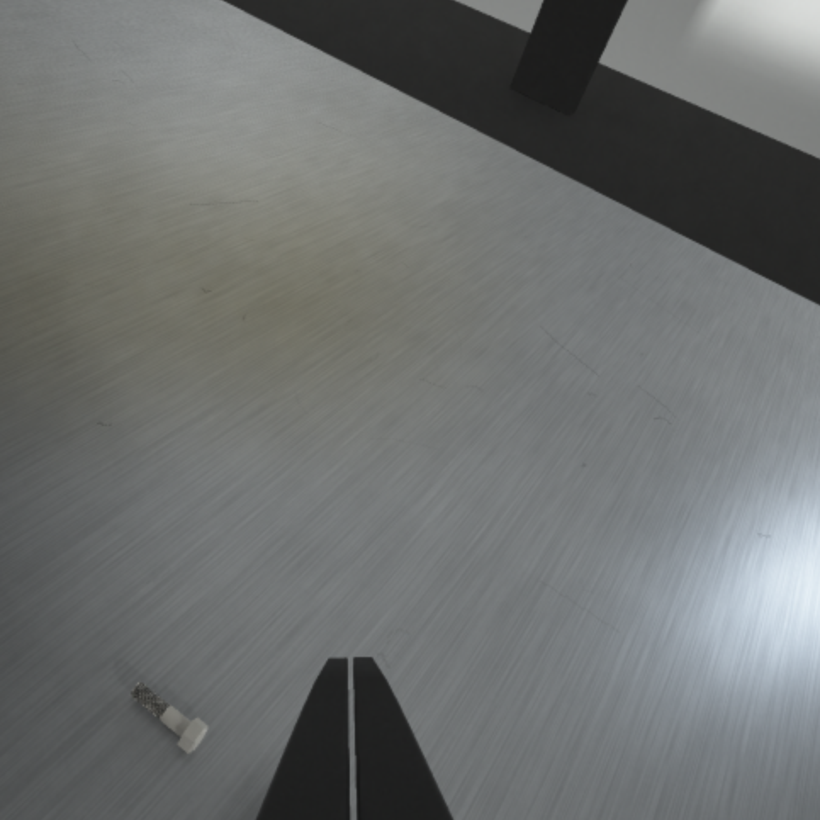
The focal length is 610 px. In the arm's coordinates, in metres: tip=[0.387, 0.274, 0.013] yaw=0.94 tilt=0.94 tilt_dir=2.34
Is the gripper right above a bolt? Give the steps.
Bolt: pixel (172, 717)
Spot straight below the gripper: (306, 742)
Error right in the picture ≈ -0.033 m
Error up in the picture ≈ 0.003 m
Picture right, in the arm's axes = (cos(yaw), sin(yaw)) = (cos(0.94), sin(0.94)) = (0.590, 0.808)
Picture up, in the arm's axes = (-sin(yaw), cos(yaw)) = (-0.808, 0.590)
Move = error right · picture right + error up · picture up = -0.033 · (0.590, 0.808) + 0.003 · (-0.808, 0.590) = (-0.022, -0.025) m
Target = tip + move = (0.387, 0.274) + (-0.022, -0.025) = (0.365, 0.249) m
Length of the move = √((-0.022)² + (-0.025)²) = 0.033 m
Lined up (within 0.02 m)? 0.033 ≥ 0.02, so no
